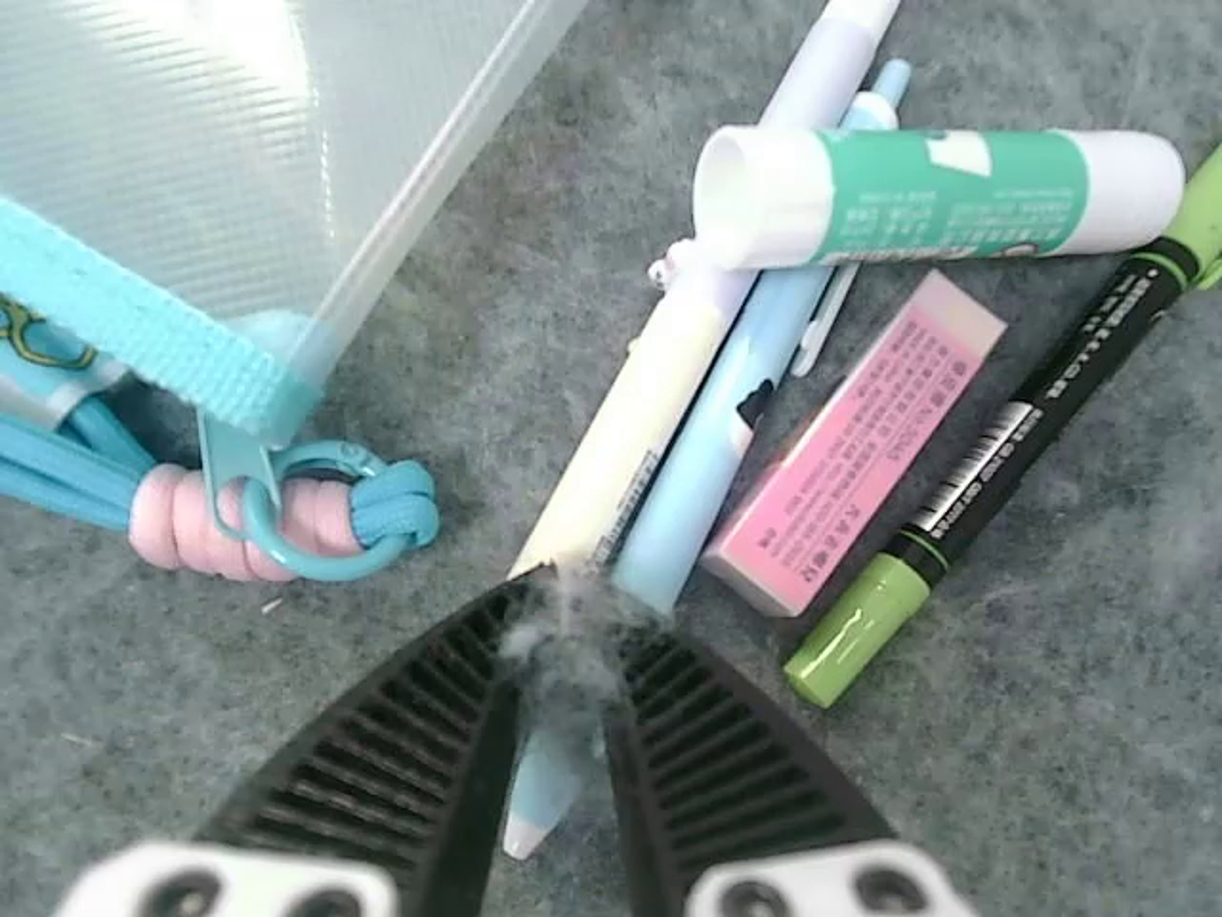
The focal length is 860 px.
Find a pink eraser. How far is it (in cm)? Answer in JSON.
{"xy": [854, 446], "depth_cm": 13.5}
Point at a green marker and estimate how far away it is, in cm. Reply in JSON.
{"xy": [993, 461], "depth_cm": 14.3}
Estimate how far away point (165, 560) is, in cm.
12.4
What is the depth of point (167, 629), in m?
0.132
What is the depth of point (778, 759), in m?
0.094
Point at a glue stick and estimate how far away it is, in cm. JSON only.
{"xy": [917, 191], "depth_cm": 12.7}
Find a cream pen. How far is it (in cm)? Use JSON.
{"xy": [650, 409], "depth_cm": 13.6}
